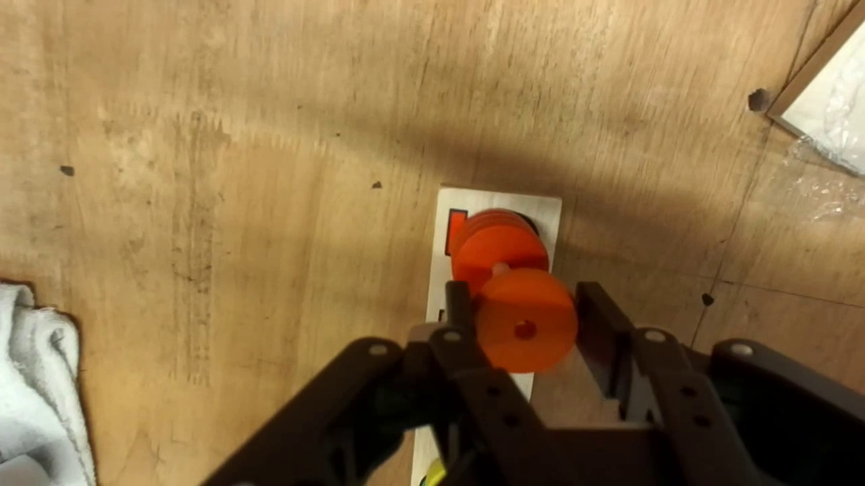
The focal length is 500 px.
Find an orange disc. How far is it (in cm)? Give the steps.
Location: (524, 302)
Edge pixels: (517, 269), (534, 371)
Apparent span = √((534 − 517)² + (371 − 269)²) = 103 px
True span ≈ 3.3 cm
Distance = focal length × true span / apparent span = 500 × 3.3 / 103 = 16.0 cm
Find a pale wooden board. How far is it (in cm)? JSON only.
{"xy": [470, 200], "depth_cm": 21.7}
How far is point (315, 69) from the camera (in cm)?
21.2
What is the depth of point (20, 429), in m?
0.254
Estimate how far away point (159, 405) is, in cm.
25.9
